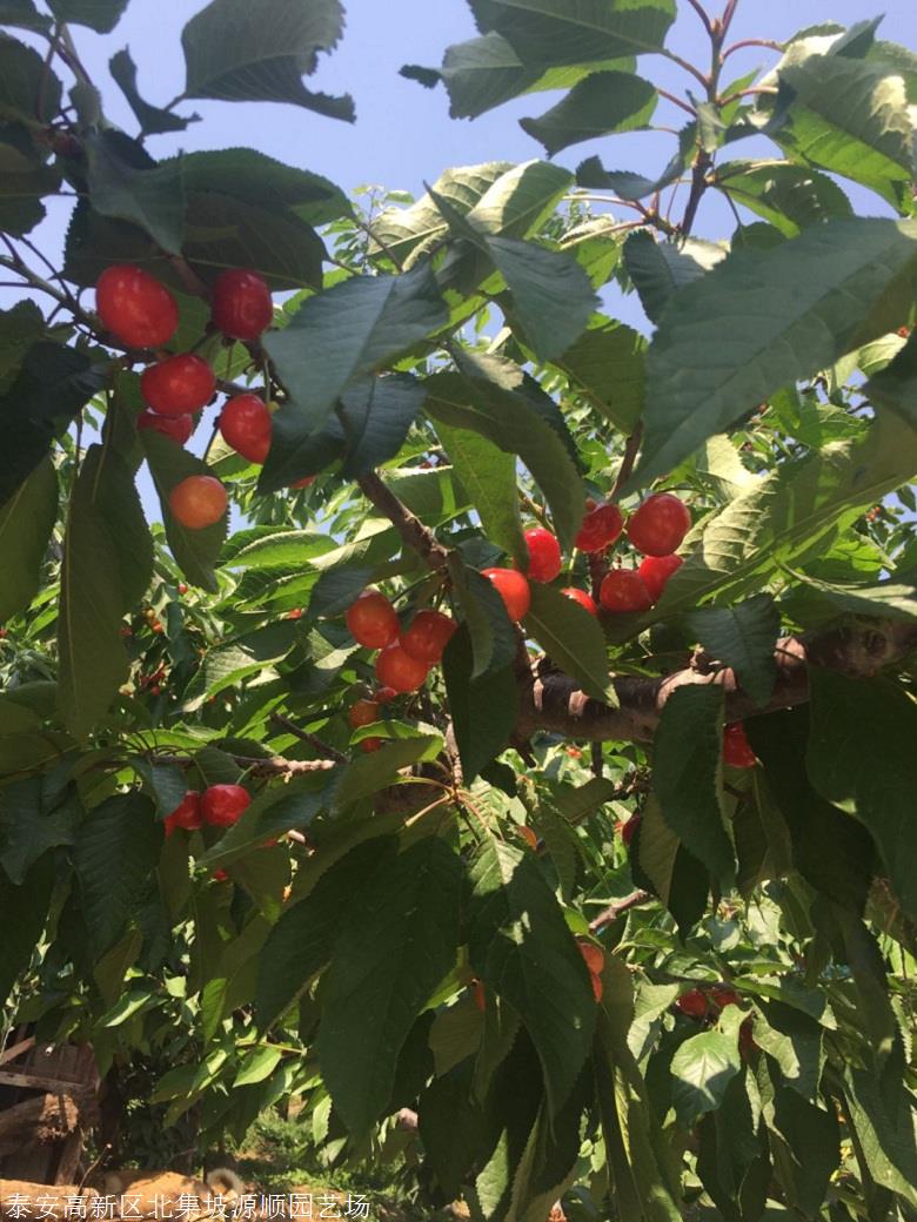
> In this picture, how far from the camera is the red cherry at (135,307)?
A) 385 mm B) 756 mm
A
> Looking at this picture, how long is the red cherry at (135,307)?
A) 24 mm B) 52 mm
A
> How much does the cluster of red cherry at (191,371) measure along its longest side?
A) 38 mm B) 67 mm
B
